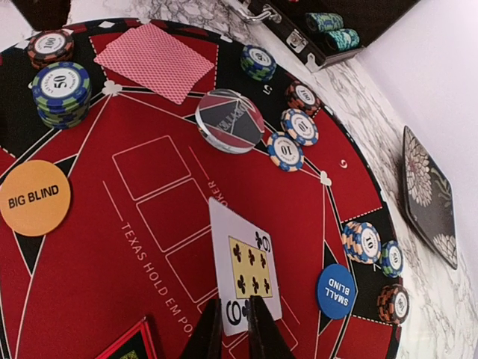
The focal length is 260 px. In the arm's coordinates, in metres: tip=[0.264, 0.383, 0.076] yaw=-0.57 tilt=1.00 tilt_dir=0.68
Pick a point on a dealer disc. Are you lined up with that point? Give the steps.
Dealer disc: pixel (229, 121)
Spot straight below the gripper: (226, 307)
Gap right in the image: about 0.022 m
Gap up in the image: about 0.139 m
Image right, in the arm's axes = (cos(yaw), sin(yaw)) = (cos(-0.57), sin(-0.57)) = (0.842, -0.540)
Image up, in the arm's axes = (-sin(yaw), cos(yaw)) = (0.540, 0.842)
Move = gap right * image right + gap up * image up = 0.022 * (0.842, -0.540) + 0.139 * (0.540, 0.842) = (0.094, 0.105) m
Goal = tip + move = (0.264, 0.383) + (0.094, 0.105) = (0.358, 0.488) m
Length of the move = sqrt(0.094^2 + 0.105^2) = 0.141 m
Lined up (within 0.02 m)? 0.141 >= 0.02, so no
